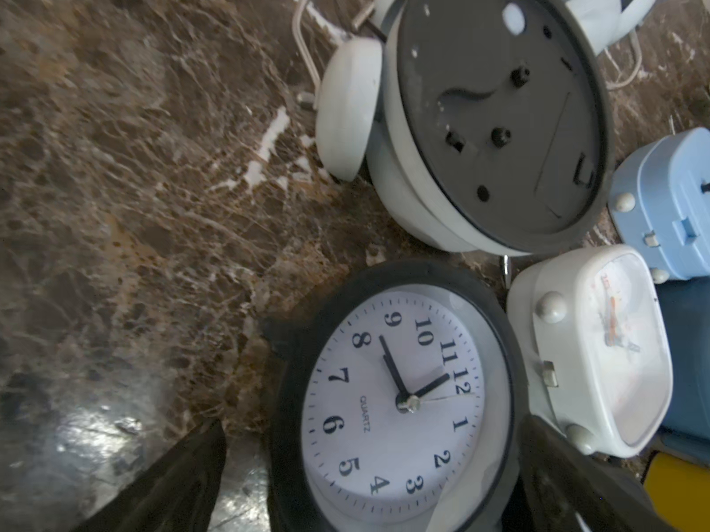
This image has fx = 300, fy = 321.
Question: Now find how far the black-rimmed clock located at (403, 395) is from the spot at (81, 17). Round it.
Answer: Roughly 0.18 m.

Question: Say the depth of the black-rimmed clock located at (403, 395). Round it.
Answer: Roughly 0.11 m.

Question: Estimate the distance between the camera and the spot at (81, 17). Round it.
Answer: Roughly 0.12 m.

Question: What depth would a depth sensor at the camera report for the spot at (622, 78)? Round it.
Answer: Roughly 0.24 m.

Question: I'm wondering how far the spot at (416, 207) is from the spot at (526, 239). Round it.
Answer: Roughly 0.04 m.

